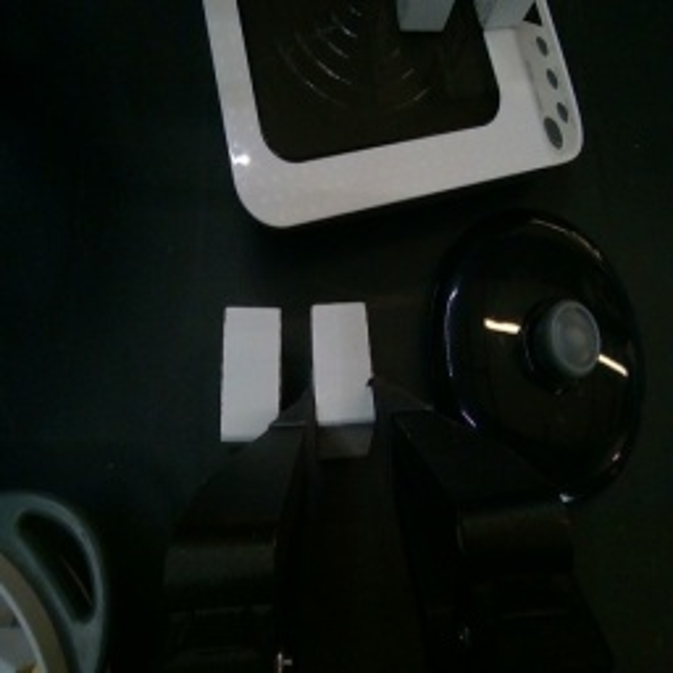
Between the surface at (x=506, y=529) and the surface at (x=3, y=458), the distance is 16 cm.
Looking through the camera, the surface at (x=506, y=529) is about 7 cm away.
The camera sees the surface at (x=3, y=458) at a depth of 14 cm.
